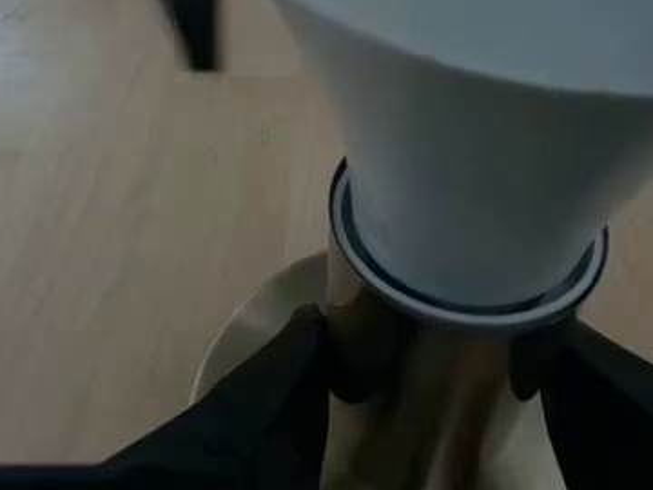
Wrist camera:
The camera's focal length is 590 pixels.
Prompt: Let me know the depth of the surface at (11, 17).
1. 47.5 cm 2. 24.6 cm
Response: 2.

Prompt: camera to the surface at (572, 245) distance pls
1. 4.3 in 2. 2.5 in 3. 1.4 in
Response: 2.

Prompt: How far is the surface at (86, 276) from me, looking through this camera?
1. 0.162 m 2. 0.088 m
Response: 1.

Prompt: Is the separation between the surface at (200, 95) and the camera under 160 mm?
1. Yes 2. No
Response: 2.

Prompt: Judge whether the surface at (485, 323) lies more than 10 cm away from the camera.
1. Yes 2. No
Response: 2.

